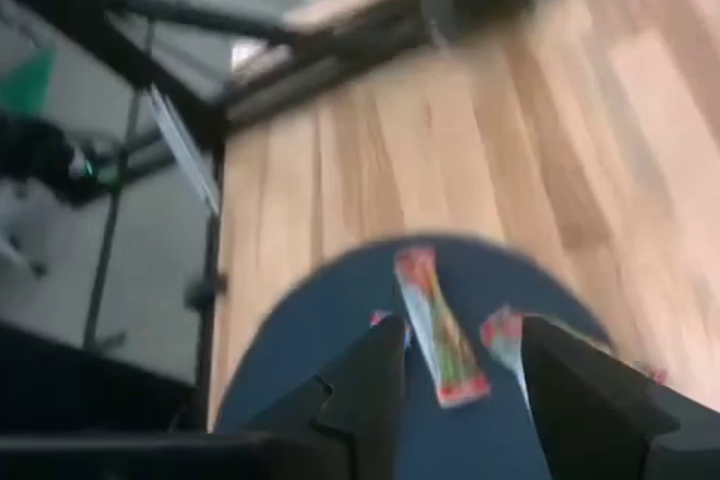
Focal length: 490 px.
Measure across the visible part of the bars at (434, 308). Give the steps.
Physical size ≈ 13.7 cm
Edges: (413, 247), (467, 402)
Size in pixels = sqrt((467 - 413)^2 + (402 - 247)^2) = 164 px
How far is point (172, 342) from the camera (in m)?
0.529
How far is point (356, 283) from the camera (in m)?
0.457
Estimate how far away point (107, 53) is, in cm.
49.6
